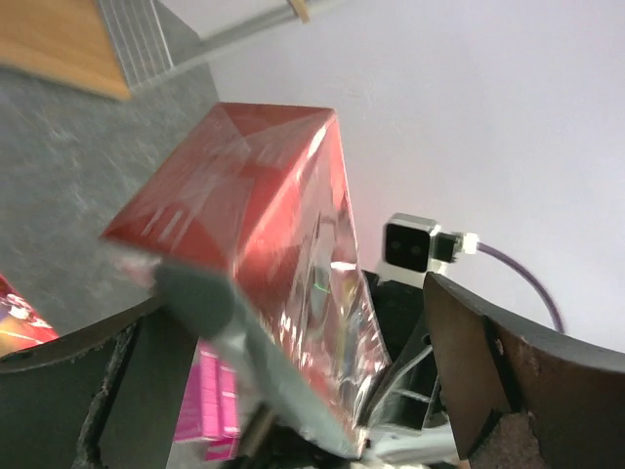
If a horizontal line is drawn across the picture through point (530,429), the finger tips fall above it.
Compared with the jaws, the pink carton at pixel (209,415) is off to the left.
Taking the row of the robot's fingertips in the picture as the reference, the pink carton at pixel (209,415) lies below it.
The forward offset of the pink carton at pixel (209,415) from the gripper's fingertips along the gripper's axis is 30 mm.
